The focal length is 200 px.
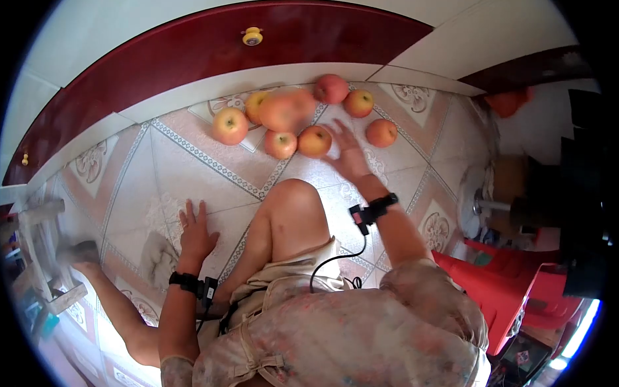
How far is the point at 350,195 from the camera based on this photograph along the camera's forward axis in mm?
595

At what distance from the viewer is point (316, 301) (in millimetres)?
234

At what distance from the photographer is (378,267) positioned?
25.18 inches

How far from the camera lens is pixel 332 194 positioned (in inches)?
23.10

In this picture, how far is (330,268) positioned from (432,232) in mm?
501

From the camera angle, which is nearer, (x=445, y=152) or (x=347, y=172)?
(x=347, y=172)

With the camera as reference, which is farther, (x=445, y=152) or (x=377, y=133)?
(x=445, y=152)

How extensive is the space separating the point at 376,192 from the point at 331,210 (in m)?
0.199

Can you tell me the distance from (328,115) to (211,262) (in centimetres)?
55.0

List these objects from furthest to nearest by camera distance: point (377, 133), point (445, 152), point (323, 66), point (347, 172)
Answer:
point (445, 152) → point (377, 133) → point (323, 66) → point (347, 172)

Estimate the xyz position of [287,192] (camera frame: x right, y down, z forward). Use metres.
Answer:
(-0.046, -0.003, 0.425)

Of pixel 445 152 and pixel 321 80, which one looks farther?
pixel 445 152

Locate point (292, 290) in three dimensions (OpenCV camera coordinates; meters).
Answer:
(-0.034, 0.192, 0.369)

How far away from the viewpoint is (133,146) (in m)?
0.427

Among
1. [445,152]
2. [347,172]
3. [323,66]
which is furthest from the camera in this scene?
[445,152]

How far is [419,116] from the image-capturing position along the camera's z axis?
2.152 feet

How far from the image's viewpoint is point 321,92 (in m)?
0.504

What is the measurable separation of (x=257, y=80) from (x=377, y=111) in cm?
38.3

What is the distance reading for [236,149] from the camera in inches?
20.10

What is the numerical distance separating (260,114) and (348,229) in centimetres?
40.9

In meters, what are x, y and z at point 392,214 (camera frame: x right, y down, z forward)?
(0.165, 0.042, 0.380)

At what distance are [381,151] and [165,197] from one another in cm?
67.1

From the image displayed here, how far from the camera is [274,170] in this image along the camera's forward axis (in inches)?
21.21
